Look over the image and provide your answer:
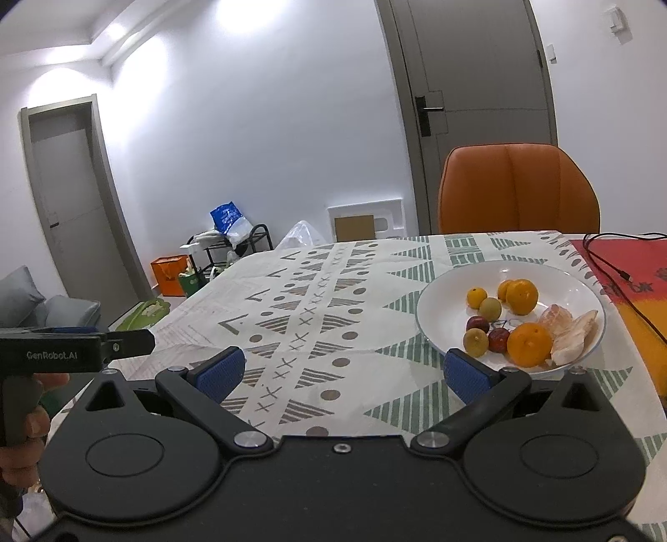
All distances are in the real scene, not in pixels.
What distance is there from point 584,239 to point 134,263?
9.920ft

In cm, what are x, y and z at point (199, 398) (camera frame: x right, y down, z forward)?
(-3.7, 3.2, 6.9)

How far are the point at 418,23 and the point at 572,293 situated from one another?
1732mm

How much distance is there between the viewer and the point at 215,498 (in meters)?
0.039

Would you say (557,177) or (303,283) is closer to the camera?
(303,283)

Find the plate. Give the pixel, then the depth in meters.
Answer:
(442, 309), 0.338 meters

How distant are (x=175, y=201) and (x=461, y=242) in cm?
235.5

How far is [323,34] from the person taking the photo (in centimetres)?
142.6

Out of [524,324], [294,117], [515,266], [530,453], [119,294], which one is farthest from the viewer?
[119,294]

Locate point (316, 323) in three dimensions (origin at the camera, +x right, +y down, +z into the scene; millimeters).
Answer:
(-33, 61, 395)

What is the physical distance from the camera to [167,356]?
14.90 inches

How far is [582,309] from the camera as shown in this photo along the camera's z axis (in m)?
0.262

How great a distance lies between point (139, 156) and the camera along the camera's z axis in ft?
6.946

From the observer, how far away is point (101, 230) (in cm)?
213.5

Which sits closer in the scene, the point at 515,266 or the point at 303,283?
the point at 515,266

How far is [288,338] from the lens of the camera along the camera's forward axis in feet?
1.253

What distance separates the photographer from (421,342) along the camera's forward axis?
320 mm

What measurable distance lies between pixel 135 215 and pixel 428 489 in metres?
3.068
